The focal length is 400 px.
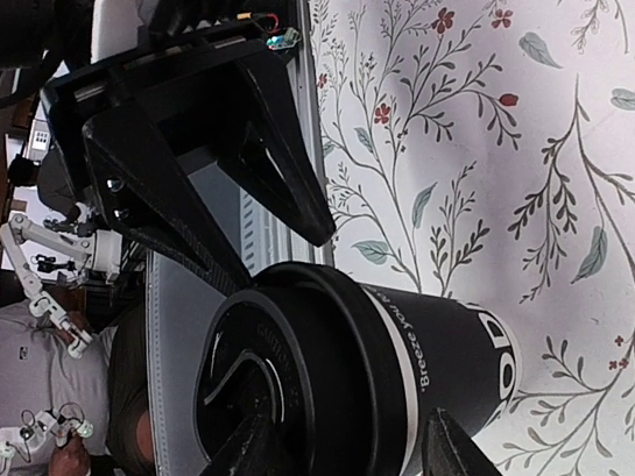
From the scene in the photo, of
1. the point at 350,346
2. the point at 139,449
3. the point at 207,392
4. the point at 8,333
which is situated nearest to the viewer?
the point at 350,346

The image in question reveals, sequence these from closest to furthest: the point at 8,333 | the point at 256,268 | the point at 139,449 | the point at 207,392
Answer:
the point at 207,392 → the point at 256,268 → the point at 139,449 → the point at 8,333

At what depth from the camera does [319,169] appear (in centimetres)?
30.9

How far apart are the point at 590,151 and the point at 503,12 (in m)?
0.102

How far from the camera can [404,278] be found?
0.743ft

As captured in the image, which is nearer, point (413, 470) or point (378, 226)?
point (413, 470)

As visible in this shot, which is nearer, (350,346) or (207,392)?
(350,346)

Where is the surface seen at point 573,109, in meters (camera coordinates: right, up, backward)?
(0.119, 0.060, -0.152)

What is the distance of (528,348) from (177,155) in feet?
0.600

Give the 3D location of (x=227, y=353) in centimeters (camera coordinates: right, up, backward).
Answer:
(-3.0, -3.8, -12.4)

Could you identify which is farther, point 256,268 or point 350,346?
point 256,268

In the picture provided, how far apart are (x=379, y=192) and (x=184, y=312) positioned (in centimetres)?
37.6

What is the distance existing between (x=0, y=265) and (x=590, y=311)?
3468 mm

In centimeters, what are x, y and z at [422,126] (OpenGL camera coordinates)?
(6.4, 6.8, -23.0)

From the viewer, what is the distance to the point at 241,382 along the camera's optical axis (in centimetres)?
12.0

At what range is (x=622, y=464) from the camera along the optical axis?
0.111 metres

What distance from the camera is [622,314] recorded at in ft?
0.415

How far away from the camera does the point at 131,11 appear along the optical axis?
0.388 ft

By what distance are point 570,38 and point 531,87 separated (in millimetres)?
34

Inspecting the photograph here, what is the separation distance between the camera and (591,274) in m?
0.141

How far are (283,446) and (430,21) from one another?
0.256 meters

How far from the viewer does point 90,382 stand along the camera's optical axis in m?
0.905

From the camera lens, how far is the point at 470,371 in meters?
0.125
